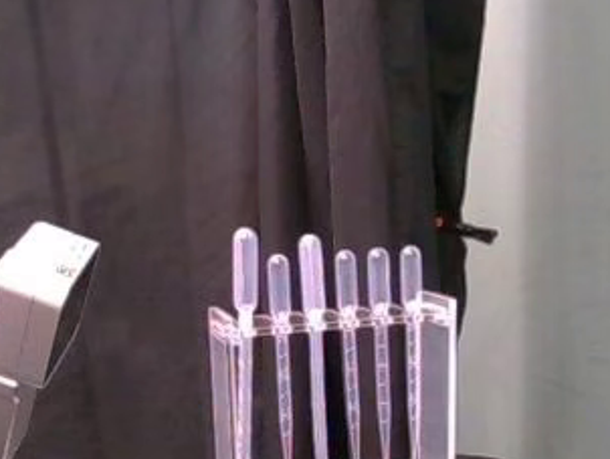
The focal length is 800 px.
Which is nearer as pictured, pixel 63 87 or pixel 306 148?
pixel 306 148

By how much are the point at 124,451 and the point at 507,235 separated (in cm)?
70.6

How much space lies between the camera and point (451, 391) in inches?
21.23

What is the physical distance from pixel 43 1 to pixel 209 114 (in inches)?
11.13

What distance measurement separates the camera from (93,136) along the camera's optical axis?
1.161 metres

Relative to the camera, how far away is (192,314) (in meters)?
1.184

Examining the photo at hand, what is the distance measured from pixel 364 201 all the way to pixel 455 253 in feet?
1.100

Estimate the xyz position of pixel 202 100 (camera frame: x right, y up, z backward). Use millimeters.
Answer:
(-145, 180, -1144)

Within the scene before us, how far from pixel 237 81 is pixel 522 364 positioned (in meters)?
0.638

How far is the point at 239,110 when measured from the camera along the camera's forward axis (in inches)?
43.45

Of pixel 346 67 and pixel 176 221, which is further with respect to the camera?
pixel 176 221

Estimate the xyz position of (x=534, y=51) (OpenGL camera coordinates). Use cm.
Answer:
(33.5, 25.8, -121.7)

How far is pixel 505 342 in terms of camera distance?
133.3cm

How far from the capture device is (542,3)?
3.899ft

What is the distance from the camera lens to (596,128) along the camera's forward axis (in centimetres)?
107.2

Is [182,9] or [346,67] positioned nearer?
[346,67]

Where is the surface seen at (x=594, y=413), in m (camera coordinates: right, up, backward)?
(0.400, -0.255, -1.093)

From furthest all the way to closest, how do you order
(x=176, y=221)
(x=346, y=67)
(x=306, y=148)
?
(x=176, y=221), (x=306, y=148), (x=346, y=67)

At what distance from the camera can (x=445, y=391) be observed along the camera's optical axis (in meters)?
0.539

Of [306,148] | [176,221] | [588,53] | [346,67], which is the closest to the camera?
[346,67]

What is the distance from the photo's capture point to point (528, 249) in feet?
4.120

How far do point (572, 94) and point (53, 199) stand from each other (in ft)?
2.450

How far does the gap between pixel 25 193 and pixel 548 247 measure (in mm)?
774
